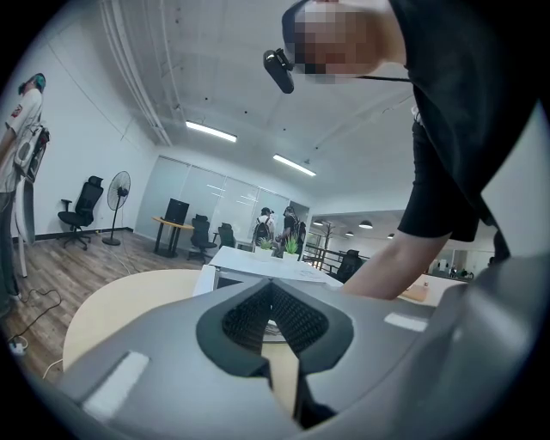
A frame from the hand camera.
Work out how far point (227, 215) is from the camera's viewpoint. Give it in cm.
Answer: 398.6 cm
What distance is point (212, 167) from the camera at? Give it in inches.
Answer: 146.4 in
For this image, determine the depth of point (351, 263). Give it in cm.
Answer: 296.8 cm
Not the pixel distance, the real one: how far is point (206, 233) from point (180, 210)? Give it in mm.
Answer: 967 mm
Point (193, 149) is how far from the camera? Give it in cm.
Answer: 341.8 cm
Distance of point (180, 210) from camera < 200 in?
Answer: yes
